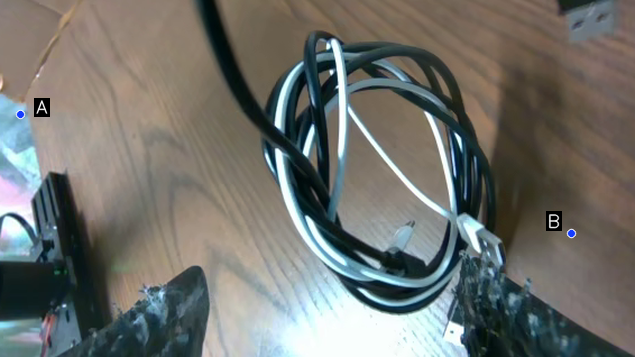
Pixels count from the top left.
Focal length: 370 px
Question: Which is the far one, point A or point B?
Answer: point A

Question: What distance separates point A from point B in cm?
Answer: 104.2

